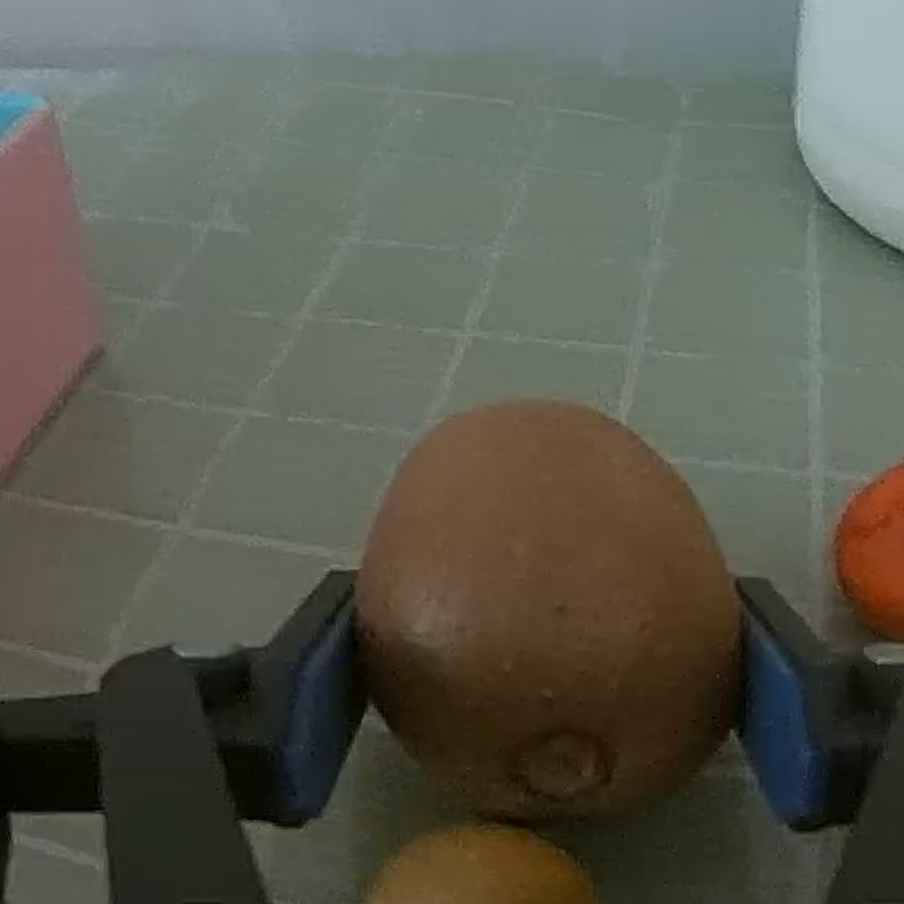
(1) What width must the gripper clear to close on the kiwi at x=546, y=593 (mm)? Answer in JSON.
Solution: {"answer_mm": 40}
(2) Can you tell how far the kiwi at x=546, y=593 is from the camera (mm)? Answer in JSON.
Solution: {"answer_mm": 115}
